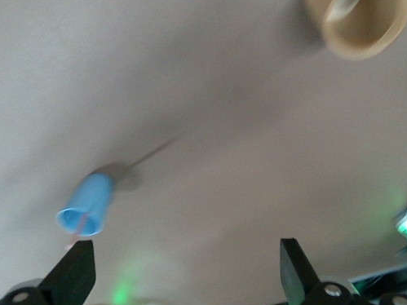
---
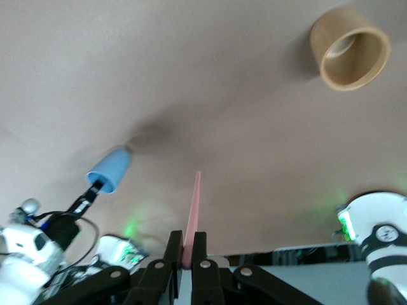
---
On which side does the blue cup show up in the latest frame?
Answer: left
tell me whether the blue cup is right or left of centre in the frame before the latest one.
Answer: left
